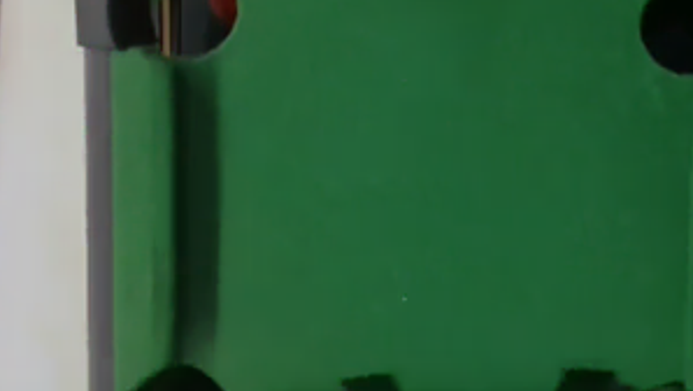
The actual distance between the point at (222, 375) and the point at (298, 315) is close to 34 mm.
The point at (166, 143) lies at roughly 361 mm from the camera.
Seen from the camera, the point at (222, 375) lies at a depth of 385 mm.
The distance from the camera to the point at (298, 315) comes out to 378 mm.
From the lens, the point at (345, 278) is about 374 mm away.
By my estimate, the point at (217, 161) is 372 mm from the camera.
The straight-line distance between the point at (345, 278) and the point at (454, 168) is 54 mm.
